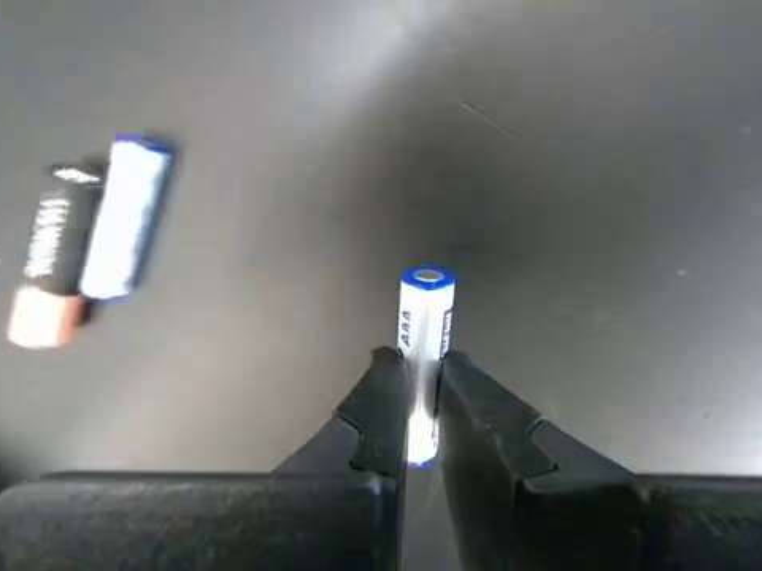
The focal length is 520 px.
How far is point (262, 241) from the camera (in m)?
0.144
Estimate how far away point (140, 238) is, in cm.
14.4
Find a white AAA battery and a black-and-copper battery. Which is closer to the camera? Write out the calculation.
White AAA battery: pixel (427, 283), depth ≈ 10.1 cm
Black-and-copper battery: pixel (46, 311), depth ≈ 13.8 cm
Depths: 10.1 < 13.8
Closer: white AAA battery
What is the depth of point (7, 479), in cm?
17.6
